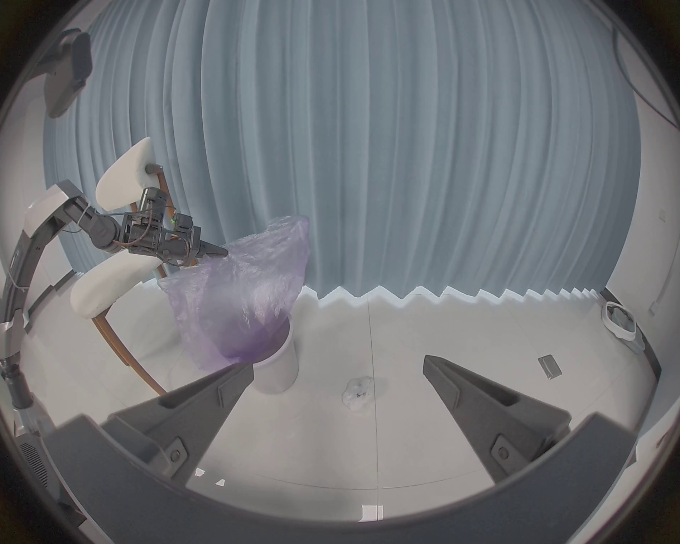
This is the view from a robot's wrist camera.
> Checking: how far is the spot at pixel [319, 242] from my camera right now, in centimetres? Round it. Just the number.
71
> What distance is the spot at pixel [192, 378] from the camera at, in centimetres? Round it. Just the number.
53
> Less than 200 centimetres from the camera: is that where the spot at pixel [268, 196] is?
Yes.
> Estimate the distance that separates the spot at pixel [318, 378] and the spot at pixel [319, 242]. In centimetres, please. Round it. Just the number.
49
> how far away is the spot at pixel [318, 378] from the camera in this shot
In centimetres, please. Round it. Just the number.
55
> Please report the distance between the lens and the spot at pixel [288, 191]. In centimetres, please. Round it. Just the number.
68
